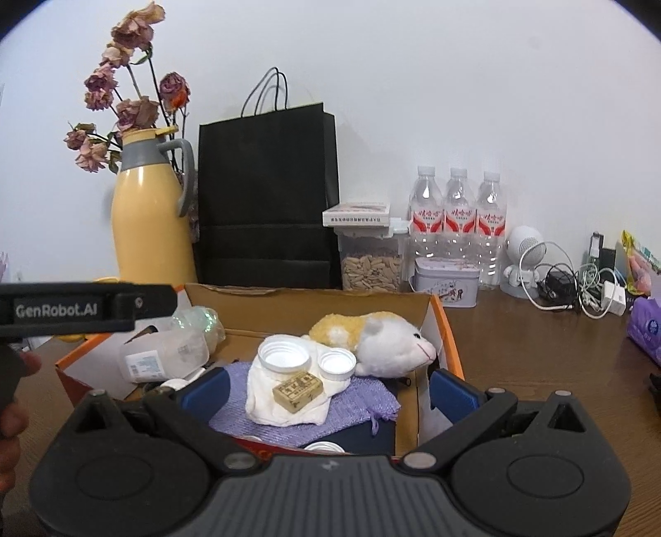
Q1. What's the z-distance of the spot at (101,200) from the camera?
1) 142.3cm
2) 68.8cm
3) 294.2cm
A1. 2) 68.8cm

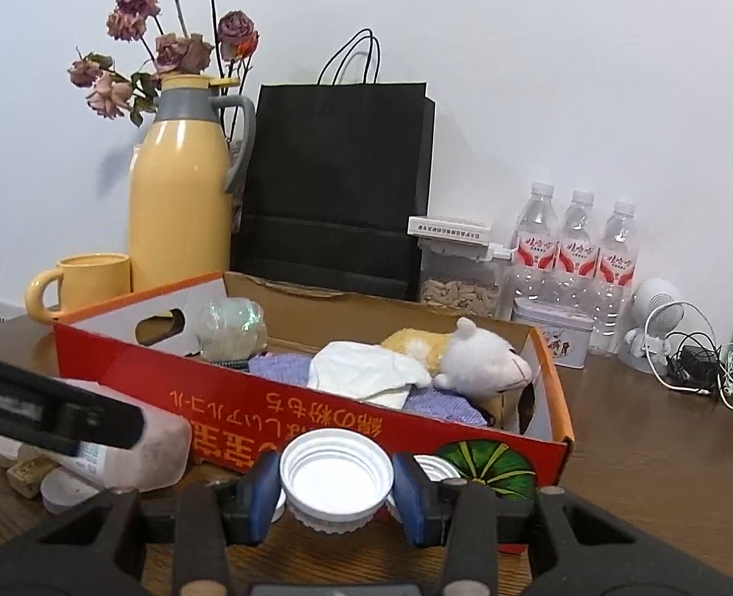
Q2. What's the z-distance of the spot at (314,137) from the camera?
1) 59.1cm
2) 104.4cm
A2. 1) 59.1cm

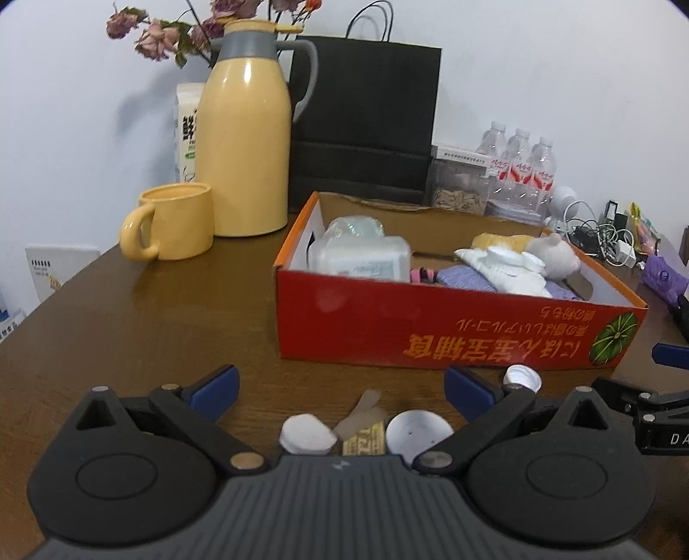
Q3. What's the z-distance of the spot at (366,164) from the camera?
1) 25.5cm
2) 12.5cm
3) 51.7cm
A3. 3) 51.7cm

